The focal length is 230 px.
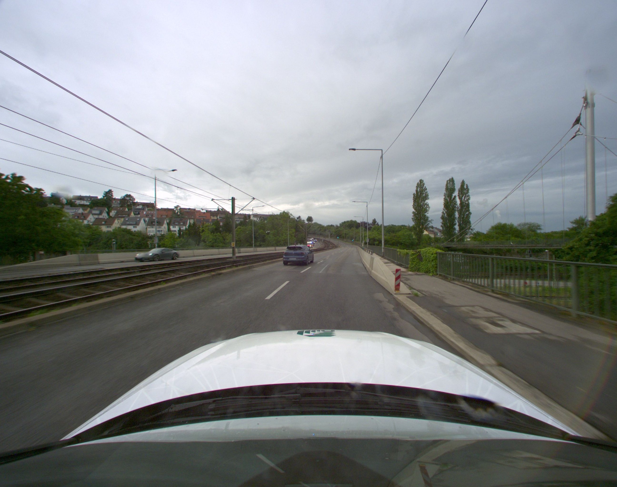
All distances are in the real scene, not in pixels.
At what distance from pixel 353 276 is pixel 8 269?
22.0 metres

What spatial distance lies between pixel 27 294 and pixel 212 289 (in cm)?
471

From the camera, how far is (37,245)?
1961 centimetres

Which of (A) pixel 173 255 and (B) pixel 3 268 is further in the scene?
(A) pixel 173 255

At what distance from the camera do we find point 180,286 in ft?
25.6

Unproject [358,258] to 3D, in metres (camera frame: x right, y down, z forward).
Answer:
(4.56, 1.60, 23.17)

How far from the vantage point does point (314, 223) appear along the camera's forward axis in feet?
170

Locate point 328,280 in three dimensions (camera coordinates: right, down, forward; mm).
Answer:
(633, 1560, 9554)

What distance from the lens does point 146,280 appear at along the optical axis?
32.0ft

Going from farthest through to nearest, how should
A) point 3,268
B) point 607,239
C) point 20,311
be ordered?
point 3,268
point 607,239
point 20,311

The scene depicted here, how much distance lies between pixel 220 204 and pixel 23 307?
55.8 ft

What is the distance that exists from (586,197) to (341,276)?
64572mm

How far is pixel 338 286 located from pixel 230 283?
4.08m

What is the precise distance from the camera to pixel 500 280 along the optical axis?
5.98 meters

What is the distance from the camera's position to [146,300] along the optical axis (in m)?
6.02

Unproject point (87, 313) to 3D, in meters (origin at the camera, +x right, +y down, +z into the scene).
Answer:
(-4.69, 1.47, 4.81)

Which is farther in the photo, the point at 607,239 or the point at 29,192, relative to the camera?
the point at 29,192

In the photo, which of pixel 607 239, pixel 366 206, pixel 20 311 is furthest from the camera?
pixel 366 206

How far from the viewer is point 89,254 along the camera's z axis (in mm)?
19708

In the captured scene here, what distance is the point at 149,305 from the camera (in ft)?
18.4

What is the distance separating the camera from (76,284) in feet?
26.6

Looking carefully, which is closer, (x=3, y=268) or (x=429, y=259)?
(x=429, y=259)

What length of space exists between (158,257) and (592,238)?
3365 centimetres
